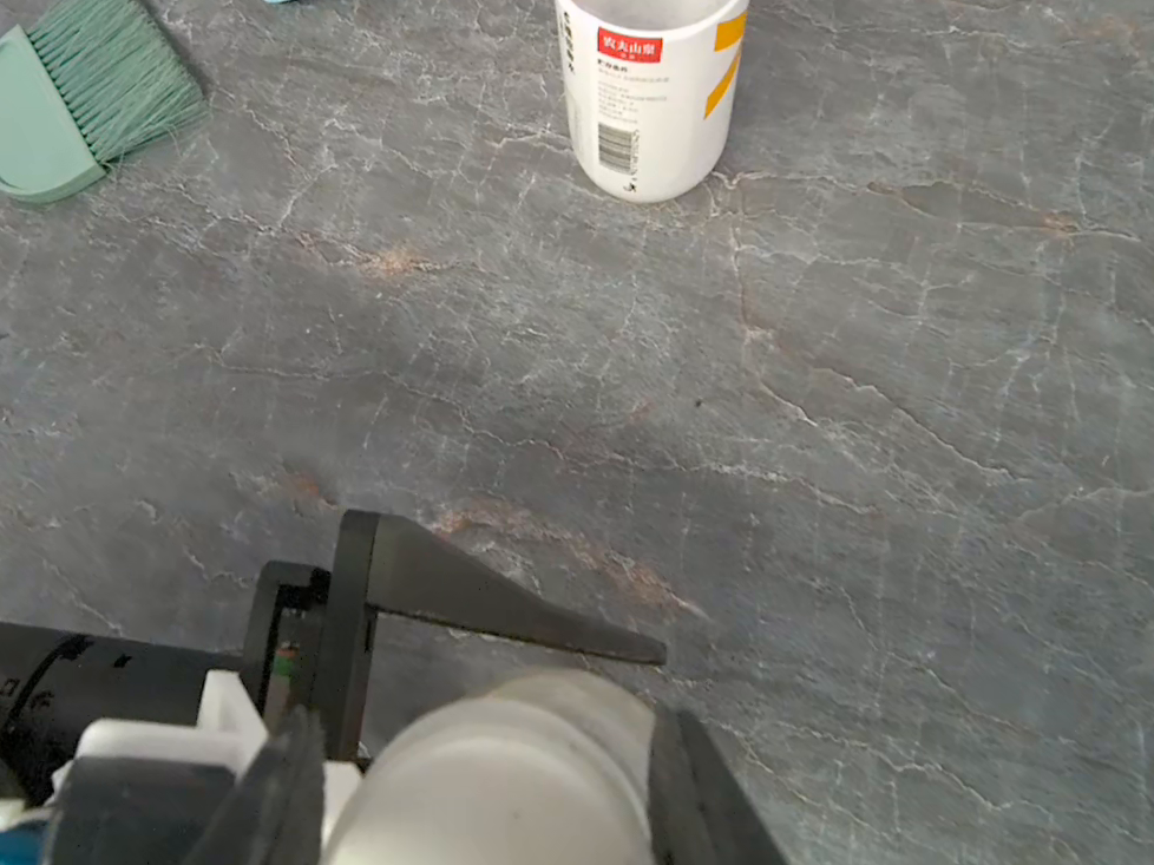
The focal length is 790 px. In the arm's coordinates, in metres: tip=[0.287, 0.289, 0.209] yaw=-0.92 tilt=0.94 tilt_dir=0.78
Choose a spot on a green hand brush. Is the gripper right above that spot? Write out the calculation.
Green hand brush: pixel (80, 86)
Spot straight below the gripper: (480, 768)
Gap right in the picture ≈ -0.249 m
Gap up in the picture ≈ 0.292 m
Picture right, in the arm's axes = (cos(yaw), sin(yaw)) = (cos(-0.92), sin(-0.92)) = (0.606, -0.796)
Picture up, in the arm's axes = (-sin(yaw), cos(yaw)) = (0.796, 0.606)
Move = gap right * picture right + gap up * picture up = -0.249 * (0.606, -0.796) + 0.292 * (0.796, 0.606) = (0.082, 0.375) m
New position = tip + move = (0.287, 0.289) + (0.082, 0.375) = (0.369, 0.664) m
Distance to move = sqrt(0.082^2 + 0.375^2) = 0.384 m
Lined up (within 0.02 m)? 0.384 >= 0.02, so no
